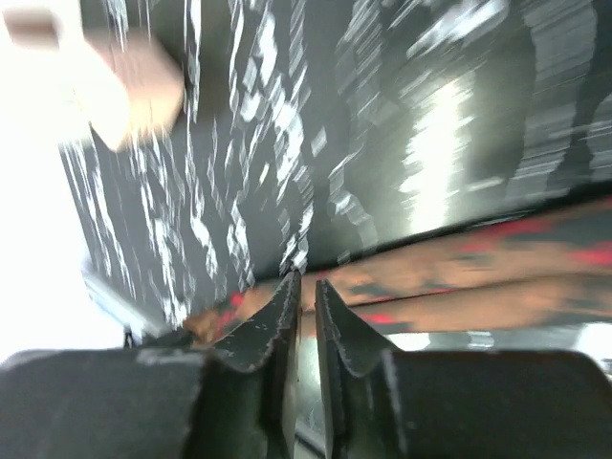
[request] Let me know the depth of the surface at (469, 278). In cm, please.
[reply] 19.5 cm
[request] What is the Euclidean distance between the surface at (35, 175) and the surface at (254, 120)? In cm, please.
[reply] 47.7 cm
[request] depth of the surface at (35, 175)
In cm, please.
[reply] 55.8 cm
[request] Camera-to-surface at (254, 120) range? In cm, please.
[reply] 26.3 cm
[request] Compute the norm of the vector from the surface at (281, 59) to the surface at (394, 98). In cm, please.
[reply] 7.9 cm
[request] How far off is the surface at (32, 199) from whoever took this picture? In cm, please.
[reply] 56.7 cm
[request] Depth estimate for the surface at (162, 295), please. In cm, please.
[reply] 48.8 cm
